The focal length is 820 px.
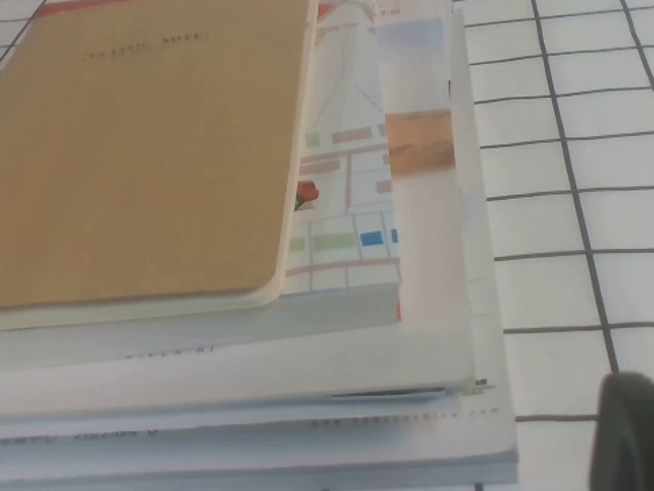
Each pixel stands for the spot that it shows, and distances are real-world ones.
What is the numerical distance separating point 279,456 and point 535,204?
168 mm

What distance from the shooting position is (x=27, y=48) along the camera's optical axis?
18.20 inches

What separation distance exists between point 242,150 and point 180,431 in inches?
4.85

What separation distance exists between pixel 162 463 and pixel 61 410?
0.038m

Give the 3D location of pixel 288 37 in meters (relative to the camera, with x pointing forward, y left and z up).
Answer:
(0.413, 0.019, 0.103)

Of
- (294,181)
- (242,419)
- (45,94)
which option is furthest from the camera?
(45,94)

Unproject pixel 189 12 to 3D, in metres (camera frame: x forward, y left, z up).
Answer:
(0.460, 0.075, 0.128)

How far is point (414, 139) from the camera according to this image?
36.0 centimetres

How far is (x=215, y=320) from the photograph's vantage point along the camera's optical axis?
0.911ft

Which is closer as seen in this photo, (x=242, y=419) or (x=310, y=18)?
(x=242, y=419)

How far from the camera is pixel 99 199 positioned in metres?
0.333

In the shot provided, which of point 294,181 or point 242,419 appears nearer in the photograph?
point 242,419

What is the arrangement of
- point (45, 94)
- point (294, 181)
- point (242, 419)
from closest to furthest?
point (242, 419) → point (294, 181) → point (45, 94)

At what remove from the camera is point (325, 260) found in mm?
283

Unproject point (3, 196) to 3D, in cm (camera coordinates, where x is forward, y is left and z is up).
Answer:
(34.9, 13.5, 2.0)

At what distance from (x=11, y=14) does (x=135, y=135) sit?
1.044 ft

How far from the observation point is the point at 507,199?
370 millimetres

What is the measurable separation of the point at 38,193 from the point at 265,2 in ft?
0.568

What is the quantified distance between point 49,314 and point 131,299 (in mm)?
30

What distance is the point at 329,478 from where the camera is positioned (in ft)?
0.891

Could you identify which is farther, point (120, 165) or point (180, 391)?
point (120, 165)

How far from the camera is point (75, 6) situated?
0.518m

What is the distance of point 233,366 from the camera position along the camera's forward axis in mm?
271
